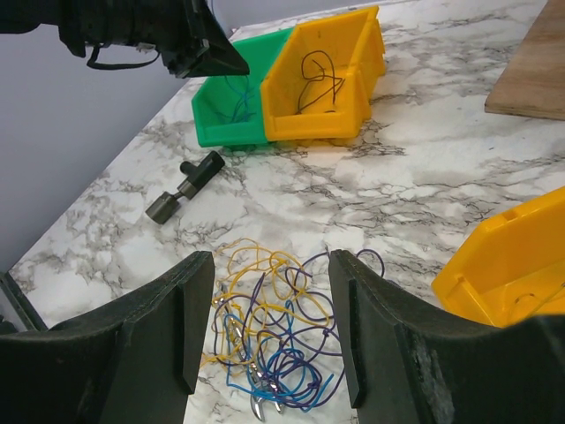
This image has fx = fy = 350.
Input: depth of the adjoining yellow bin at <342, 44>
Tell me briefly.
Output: 48.3 centimetres, roughly.
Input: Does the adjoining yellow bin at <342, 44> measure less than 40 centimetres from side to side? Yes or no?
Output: Yes.
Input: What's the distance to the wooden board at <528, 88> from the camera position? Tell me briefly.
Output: Approximately 34.2 centimetres.
